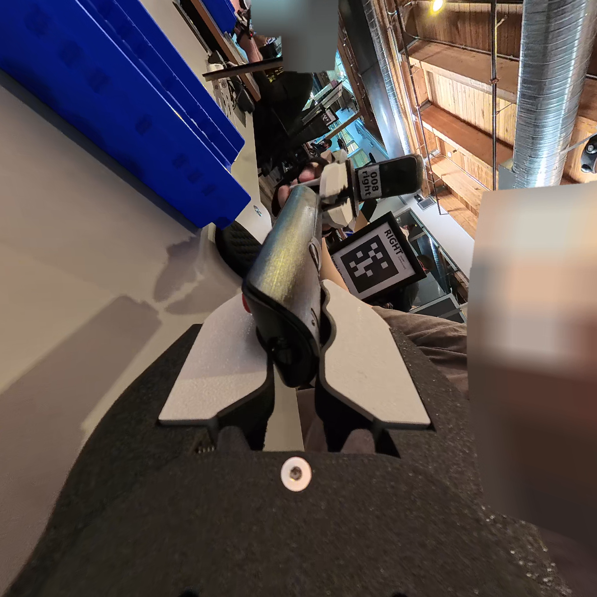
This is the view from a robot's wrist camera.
- What's the distance to the point at [217, 81] from the camera position? (in feet) Answer in a sentence.
- The point at [217, 81] sits about 2.3 feet away.
- Of the two, the point at [391, 60] and the point at [583, 124], which one is farther back? Tell me briefly.
- Looks like the point at [391, 60].
- Tell me the distance from the camera to the point at [41, 301]. (in feet) Answer in a sentence.
- It's roughly 0.6 feet from the lens.
- How far from the camera would you say the point at [515, 5] is? (in feet) Tell me briefly.
- Maybe 9.1 feet.
- Looking at this photo, is the point at [476, 11] or the point at [174, 104] farther from where the picture was taken? Answer in a sentence.
- The point at [476, 11] is farther.
